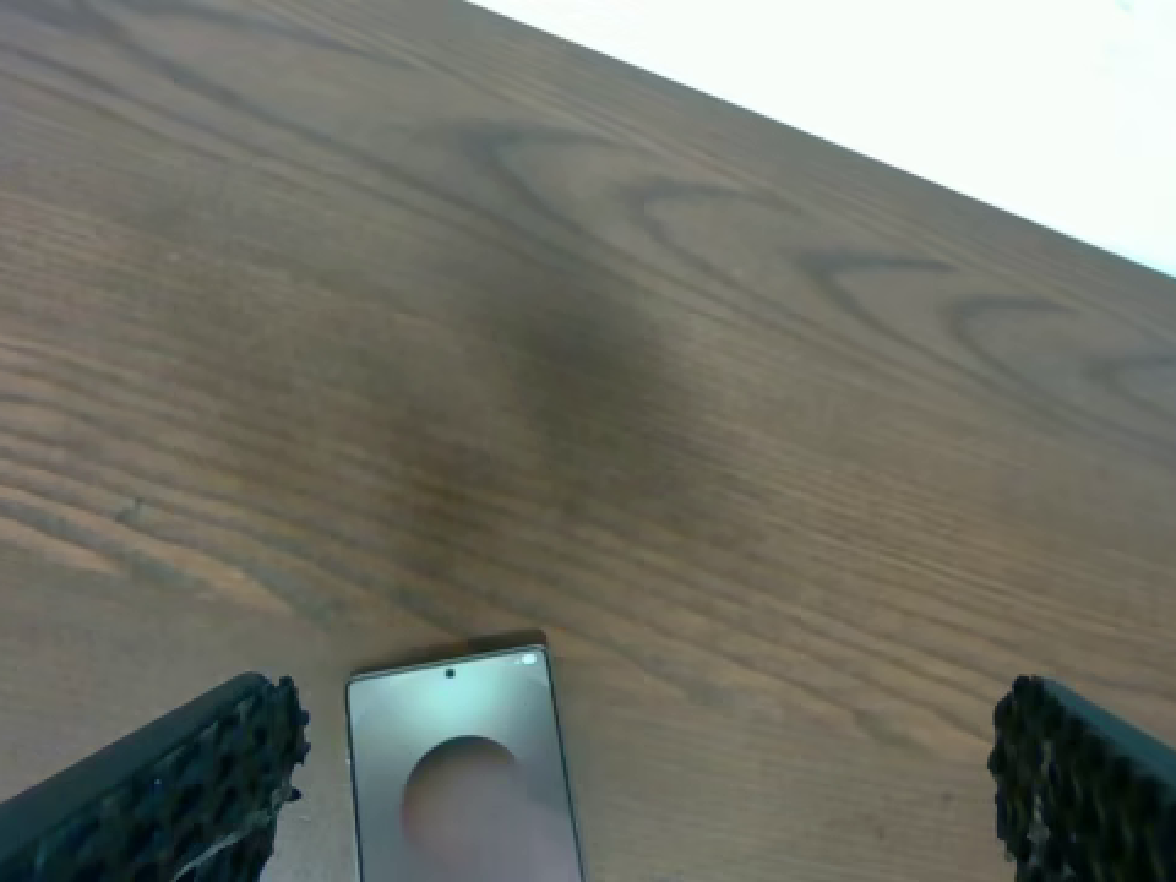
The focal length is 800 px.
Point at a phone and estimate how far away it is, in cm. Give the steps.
Pixel: (456, 738)
Opposite edges: (353, 792), (564, 760)
Size in the image = √((564 − 353)² + (792 − 760)²) = 213 px
True size ≈ 7.5 cm
Depth = focal length × true size / size in the image = 800 × 7.5 / 213 = 28.2 cm
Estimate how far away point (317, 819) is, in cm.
27.7
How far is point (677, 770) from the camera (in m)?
0.32
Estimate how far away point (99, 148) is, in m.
0.35
